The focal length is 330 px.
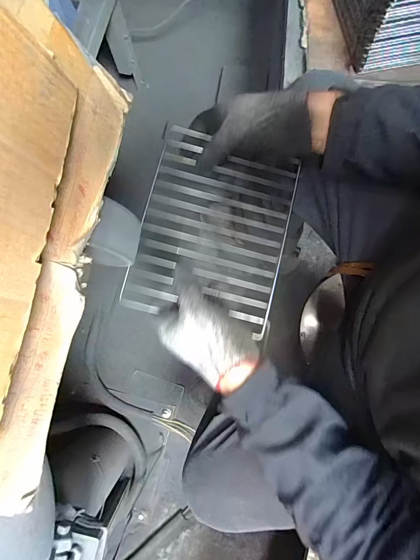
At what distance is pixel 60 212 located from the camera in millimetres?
259

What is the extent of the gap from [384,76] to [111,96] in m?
0.504

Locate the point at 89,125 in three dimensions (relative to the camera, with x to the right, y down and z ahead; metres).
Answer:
(-0.105, -0.135, 0.277)

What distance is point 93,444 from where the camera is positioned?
81.4 cm

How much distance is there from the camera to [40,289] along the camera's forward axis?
25.2 centimetres

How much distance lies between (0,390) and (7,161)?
0.460ft

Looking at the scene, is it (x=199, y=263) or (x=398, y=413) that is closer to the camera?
(x=398, y=413)

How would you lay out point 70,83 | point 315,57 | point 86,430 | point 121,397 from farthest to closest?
point 121,397 > point 86,430 > point 315,57 > point 70,83

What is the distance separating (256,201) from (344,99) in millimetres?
150

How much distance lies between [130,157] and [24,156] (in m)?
1.029

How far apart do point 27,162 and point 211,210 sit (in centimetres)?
25.0

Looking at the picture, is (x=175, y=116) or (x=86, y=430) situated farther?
(x=175, y=116)

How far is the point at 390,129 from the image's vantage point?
36.0cm

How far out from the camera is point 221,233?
427 mm

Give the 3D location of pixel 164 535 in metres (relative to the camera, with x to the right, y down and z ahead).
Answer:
(-0.120, 0.667, 0.887)

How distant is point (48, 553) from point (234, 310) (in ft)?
1.034

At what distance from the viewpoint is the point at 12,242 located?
0.656 feet

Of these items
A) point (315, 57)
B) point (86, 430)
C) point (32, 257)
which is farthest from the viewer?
point (86, 430)

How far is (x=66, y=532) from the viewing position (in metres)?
0.369

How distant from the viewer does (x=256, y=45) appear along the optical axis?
1.004 metres

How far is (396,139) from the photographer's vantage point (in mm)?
366

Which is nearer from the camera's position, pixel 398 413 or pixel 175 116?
pixel 398 413

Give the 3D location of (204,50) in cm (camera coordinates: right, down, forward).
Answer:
(-1.9, -73.3, 101.7)
